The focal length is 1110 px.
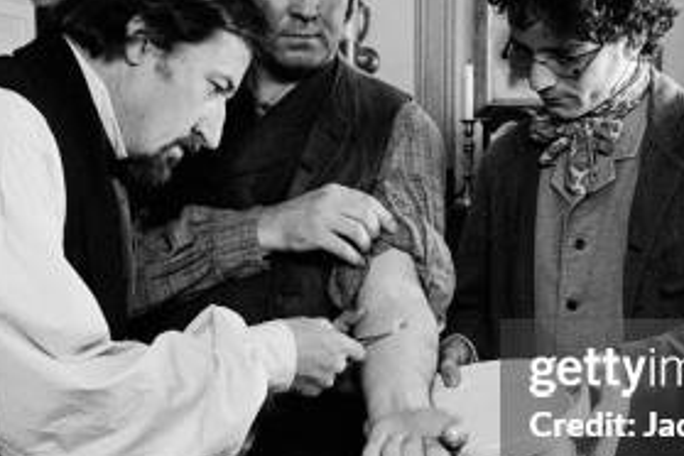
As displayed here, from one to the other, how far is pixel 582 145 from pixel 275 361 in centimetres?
68

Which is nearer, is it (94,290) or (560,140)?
(94,290)

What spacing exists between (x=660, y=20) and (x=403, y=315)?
61 cm

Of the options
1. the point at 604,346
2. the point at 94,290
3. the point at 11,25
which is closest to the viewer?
the point at 94,290

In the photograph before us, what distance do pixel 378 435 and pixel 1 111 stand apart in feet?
1.87

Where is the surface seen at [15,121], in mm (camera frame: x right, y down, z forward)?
(-331, -108, 1137)

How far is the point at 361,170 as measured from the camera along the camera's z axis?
162cm

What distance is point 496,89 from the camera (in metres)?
4.59

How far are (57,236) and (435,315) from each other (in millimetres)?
680

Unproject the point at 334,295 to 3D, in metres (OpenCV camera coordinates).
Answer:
(-0.01, 0.10, 1.59)

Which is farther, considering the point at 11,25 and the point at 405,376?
the point at 11,25

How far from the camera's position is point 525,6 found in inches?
65.7

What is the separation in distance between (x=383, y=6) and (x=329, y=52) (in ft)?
10.3

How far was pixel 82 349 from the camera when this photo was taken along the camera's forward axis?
111cm

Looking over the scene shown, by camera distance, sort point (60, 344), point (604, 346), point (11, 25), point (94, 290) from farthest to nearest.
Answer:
point (11, 25)
point (604, 346)
point (94, 290)
point (60, 344)

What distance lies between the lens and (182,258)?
1.55 meters

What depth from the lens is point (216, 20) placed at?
132 centimetres

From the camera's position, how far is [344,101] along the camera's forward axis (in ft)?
5.40

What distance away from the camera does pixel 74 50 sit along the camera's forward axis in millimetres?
1295

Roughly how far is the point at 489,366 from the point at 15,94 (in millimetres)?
669

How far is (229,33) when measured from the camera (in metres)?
1.34

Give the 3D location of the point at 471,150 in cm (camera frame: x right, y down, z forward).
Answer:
(49, -29, 421)

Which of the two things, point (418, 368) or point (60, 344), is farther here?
point (418, 368)
